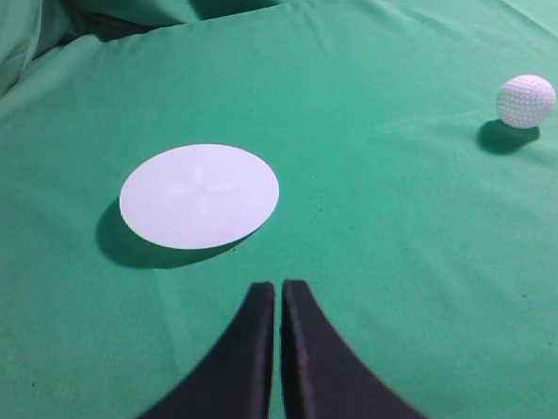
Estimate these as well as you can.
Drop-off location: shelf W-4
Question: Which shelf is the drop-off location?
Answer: Shelf W-4

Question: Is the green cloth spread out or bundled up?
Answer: It is spread out mostly flat, with some folds at the top left.

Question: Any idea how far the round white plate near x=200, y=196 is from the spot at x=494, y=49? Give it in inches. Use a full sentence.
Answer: The actual distance between the round white plate near x=200, y=196 and the spot at x=494, y=49 is close to 13.3 inches.

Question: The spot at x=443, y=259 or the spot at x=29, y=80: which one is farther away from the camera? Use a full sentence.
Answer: Ranking the spot at x=443, y=259 and the spot at x=29, y=80 by depth, the farther comes out as the spot at x=29, y=80.

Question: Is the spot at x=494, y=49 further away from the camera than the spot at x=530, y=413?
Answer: yes

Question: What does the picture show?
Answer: A flat white disc and a dimpled white ball rest on a green cloth, with dark gripper fingers at the bottom edge.

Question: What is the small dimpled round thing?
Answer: A golf ball

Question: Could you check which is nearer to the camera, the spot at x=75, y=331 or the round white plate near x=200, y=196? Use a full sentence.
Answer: Looking at the spot at x=75, y=331 and the round white plate near x=200, y=196, the camera sits closer to the spot at x=75, y=331.

